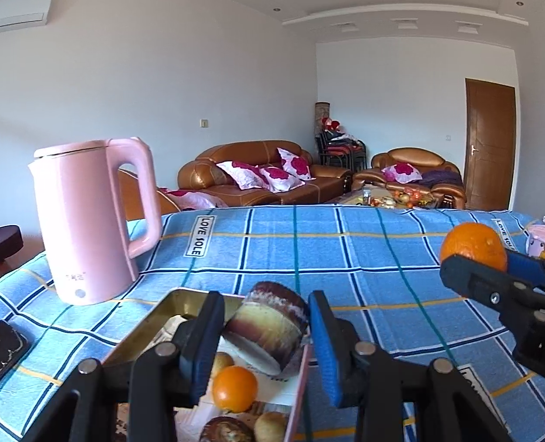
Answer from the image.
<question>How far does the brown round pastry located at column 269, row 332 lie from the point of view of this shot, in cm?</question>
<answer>The brown round pastry located at column 269, row 332 sits about 9.9 cm away.</answer>
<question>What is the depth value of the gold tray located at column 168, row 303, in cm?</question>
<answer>Close to 25.2 cm.</answer>
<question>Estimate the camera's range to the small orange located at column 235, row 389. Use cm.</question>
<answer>About 16.2 cm.</answer>
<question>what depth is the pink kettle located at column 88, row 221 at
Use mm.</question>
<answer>Close to 279 mm.</answer>
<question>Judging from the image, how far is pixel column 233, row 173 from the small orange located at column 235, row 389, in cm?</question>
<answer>Around 230.9 cm.</answer>
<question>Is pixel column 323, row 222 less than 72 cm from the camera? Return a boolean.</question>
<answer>true</answer>
